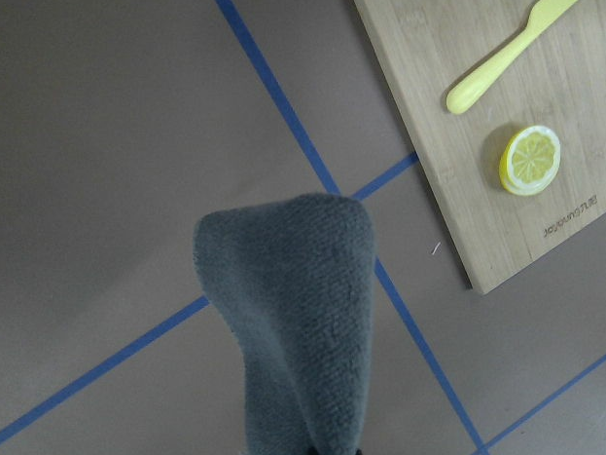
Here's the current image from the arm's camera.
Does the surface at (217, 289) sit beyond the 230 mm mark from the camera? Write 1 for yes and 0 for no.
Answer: 0
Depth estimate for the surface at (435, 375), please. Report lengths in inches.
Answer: Roughly 19.6 in from the viewpoint.
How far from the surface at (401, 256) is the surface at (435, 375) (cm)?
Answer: Looks like 15.8 cm.
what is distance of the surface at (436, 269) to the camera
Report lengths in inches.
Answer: It's roughly 17.8 in from the lens.
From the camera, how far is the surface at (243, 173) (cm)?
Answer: Roughly 36.3 cm from the viewpoint.
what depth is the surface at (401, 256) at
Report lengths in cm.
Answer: Depth: 43.5 cm.
